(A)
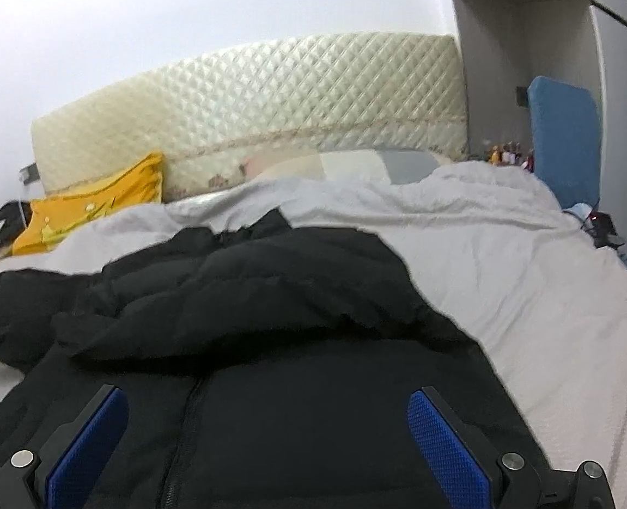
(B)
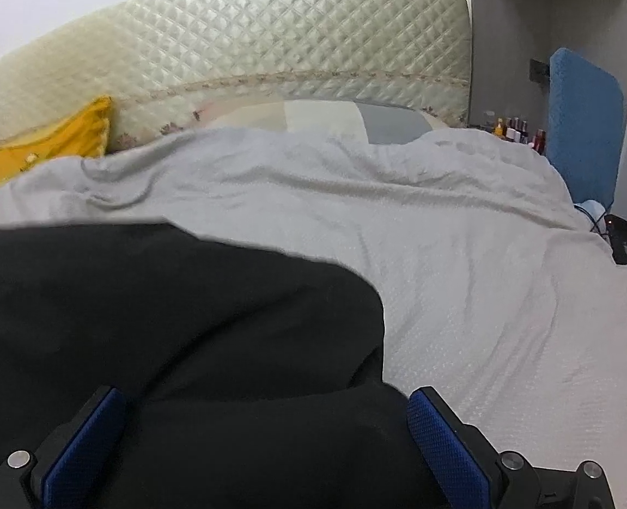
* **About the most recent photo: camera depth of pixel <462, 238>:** 38.1 cm
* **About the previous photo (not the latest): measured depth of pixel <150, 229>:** 63.4 cm
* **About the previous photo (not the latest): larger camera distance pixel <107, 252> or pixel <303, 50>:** Pixel <303, 50>
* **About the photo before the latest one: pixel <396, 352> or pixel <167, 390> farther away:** Pixel <396, 352>
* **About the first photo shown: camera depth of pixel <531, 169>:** 103.6 cm
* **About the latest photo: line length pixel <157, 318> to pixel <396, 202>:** 37.9 cm
